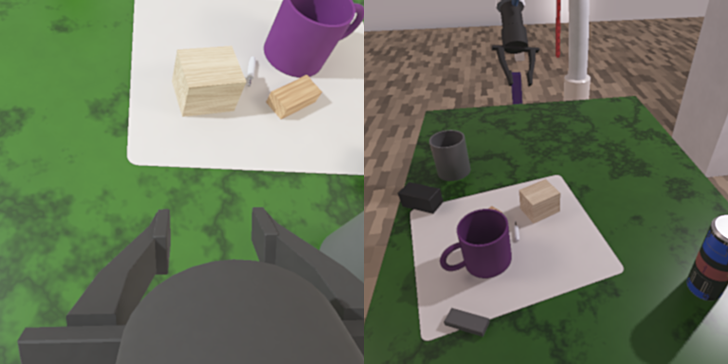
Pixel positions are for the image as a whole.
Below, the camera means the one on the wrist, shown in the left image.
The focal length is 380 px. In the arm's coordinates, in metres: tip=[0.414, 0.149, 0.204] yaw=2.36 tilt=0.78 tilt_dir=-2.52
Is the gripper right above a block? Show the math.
Block: pixel (207, 80)
Going straight down, the gripper lands at: (171, 294)
Offset right in the image ≈ 0.032 m
Offset up in the image ≈ 0.198 m
Image right, in the arm's axes = (cos(yaw), sin(yaw)) = (cos(2.36), sin(2.36)) = (-0.710, 0.704)
Image up, in the arm's axes = (-sin(yaw), cos(yaw)) = (-0.704, -0.710)
Move = offset right × image right + offset up × image up = 0.032 × (-0.710, 0.704) + 0.198 × (-0.704, -0.710) = (-0.162, -0.118) m
New position = tip + move = (0.414, 0.149) + (-0.162, -0.118) = (0.252, 0.031) m
Distance to move = √((-0.162)² + (-0.118)²) = 0.200 m
Lined up (within 0.02 m)? 0.200 ≥ 0.02, so no
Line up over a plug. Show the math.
Plug: pixel (251, 71)
Going straight down, the gripper lands at: (171, 294)
Offset right in the image ≈ 0.095 m
Offset up in the image ≈ 0.256 m
Image right, in the arm's axes = (cos(yaw), sin(yaw)) = (cos(2.36), sin(2.36)) = (-0.710, 0.704)
Image up, in the arm's axes = (-sin(yaw), cos(yaw)) = (-0.704, -0.710)
Move = offset right × image right + offset up × image up = 0.095 × (-0.710, 0.704) + 0.256 × (-0.704, -0.710) = (-0.248, -0.115) m
New position = tip + move = (0.414, 0.149) + (-0.248, -0.115) = (0.166, 0.034) m
Distance to move = √((-0.248)² + (-0.115)²) = 0.273 m
Already lined up (within 0.02 m)? 0.273 ≥ 0.02, so no
